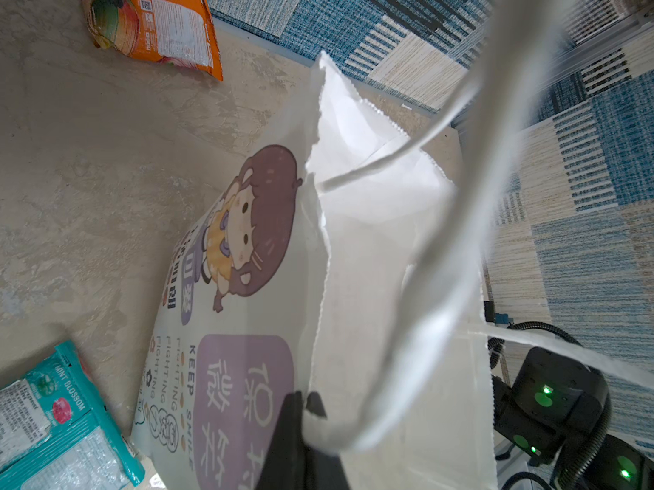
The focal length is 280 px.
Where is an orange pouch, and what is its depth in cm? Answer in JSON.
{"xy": [157, 30], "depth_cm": 33.4}
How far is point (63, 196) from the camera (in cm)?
28.5
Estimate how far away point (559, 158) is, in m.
0.624
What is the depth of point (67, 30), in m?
0.315
